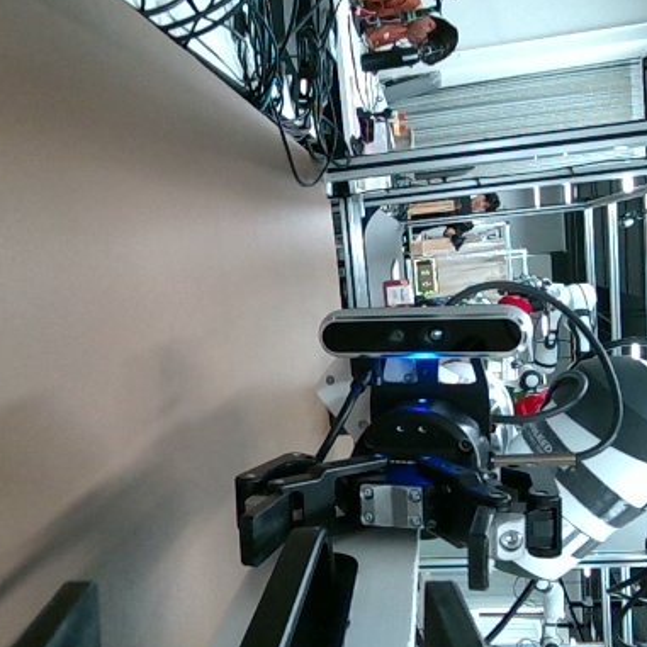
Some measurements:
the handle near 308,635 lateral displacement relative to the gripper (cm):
1.1 to the right
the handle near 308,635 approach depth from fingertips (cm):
3.5
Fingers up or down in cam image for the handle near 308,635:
down
